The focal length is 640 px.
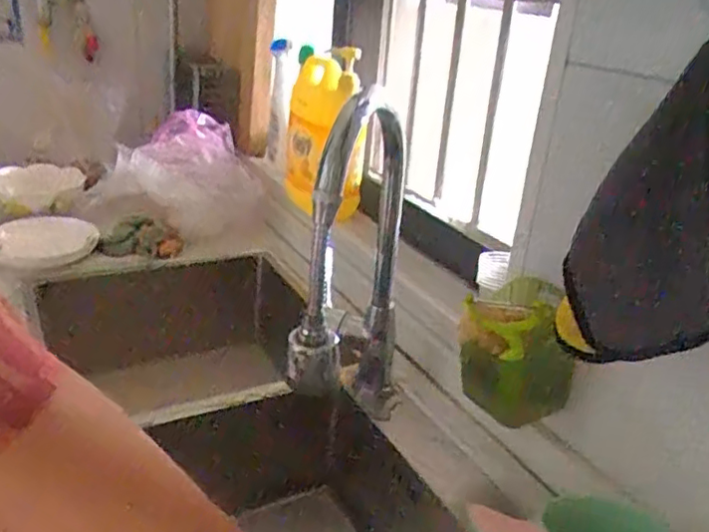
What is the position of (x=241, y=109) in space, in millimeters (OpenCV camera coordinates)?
(-252, -349, 1431)

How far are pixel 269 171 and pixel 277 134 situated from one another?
0.08 metres

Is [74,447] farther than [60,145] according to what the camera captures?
No

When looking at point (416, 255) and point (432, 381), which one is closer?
point (432, 381)

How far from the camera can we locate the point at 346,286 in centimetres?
104.8

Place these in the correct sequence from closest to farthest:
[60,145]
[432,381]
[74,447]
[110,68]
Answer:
1. [74,447]
2. [432,381]
3. [60,145]
4. [110,68]

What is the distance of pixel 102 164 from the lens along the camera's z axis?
124.9 cm

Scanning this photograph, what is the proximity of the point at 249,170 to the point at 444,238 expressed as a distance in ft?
1.84

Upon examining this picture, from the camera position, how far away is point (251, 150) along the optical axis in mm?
1401

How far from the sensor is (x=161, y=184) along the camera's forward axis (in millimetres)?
1166

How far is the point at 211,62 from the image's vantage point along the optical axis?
1491mm

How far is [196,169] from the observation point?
118.9 centimetres

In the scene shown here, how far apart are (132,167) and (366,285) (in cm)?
50.4

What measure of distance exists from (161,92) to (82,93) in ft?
0.75

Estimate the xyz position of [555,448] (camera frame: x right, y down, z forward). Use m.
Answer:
(0.211, 0.192, 0.675)

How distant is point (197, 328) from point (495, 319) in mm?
706

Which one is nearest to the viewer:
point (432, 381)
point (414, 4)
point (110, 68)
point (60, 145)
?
point (432, 381)

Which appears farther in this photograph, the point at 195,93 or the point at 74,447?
the point at 195,93

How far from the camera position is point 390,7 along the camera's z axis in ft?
4.39

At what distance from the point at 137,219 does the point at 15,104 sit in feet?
1.60

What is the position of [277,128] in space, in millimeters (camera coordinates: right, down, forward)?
(-154, -276, 1286)

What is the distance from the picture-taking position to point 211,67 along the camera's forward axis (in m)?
1.48

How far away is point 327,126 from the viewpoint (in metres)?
1.00
